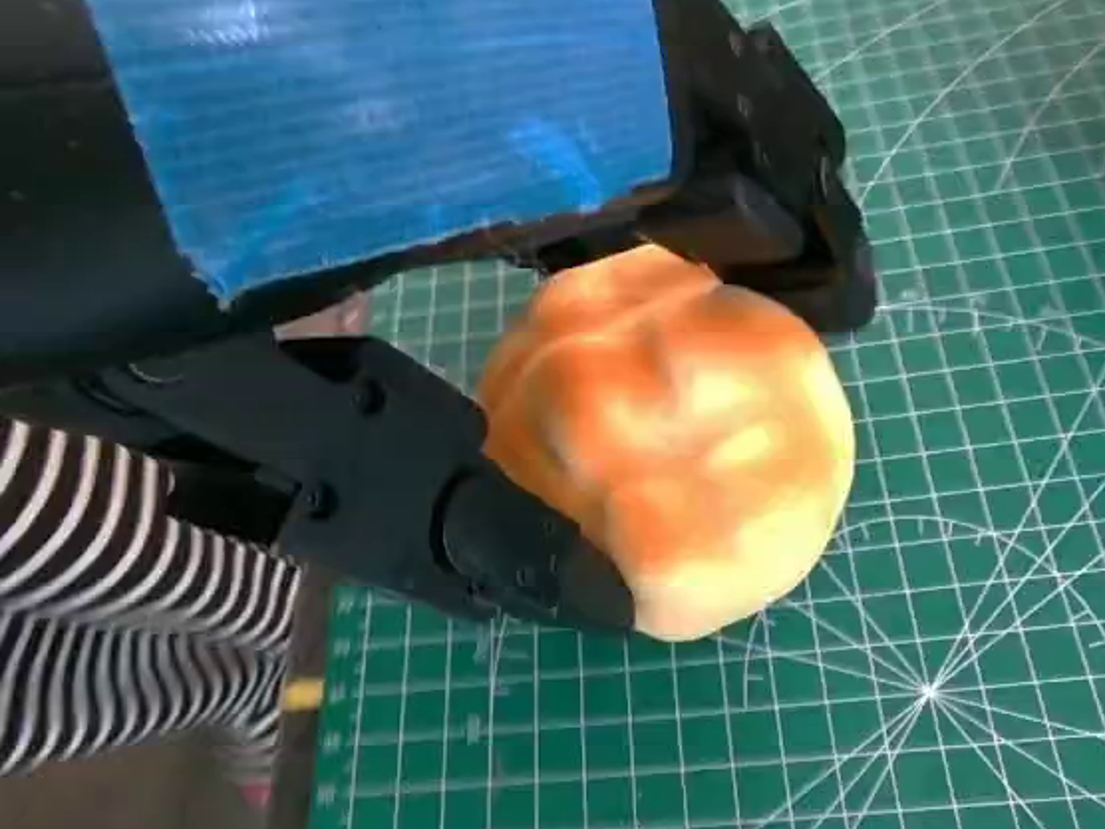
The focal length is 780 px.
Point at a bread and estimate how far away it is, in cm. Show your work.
Position in the image: (664, 404)
Endpoints: (552, 279), (805, 572)
Size in pixels = √((805 - 552)² + (572 - 279)²) = 387 px
Actual size ≈ 4.7 cm
Distance = focal length × actual size / size in pixels = 780 × 4.7 / 387 = 9.5 cm
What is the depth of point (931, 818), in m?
0.152
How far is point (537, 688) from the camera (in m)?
0.178
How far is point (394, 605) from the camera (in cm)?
19.3
